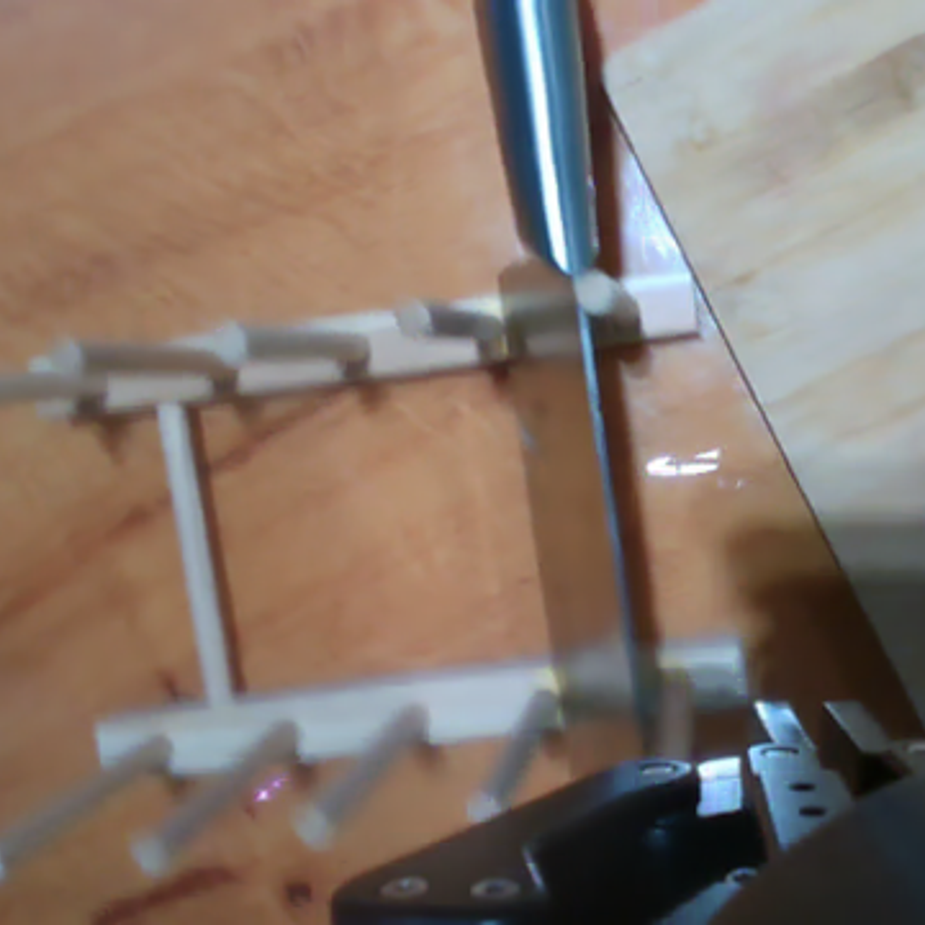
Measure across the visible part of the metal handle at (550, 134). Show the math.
Actual span: about 2.1 cm
Edges: (500, 140), (587, 130)
Span in the image = sqrt((587 - 500)^2 + (140 - 130)^2) = 88 px
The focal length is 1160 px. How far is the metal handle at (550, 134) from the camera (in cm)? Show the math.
Distance from the camera = focal length * actual span / span in the image = 1160 * 2.1 / 88 = 27.7 cm
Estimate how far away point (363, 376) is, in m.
0.37
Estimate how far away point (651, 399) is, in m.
0.37
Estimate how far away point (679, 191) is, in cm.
34.8
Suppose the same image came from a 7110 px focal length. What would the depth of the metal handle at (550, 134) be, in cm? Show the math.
Distance from the camera = focal length * actual span / span in the image = 7110 * 2.1 / 88 = 169.7 cm
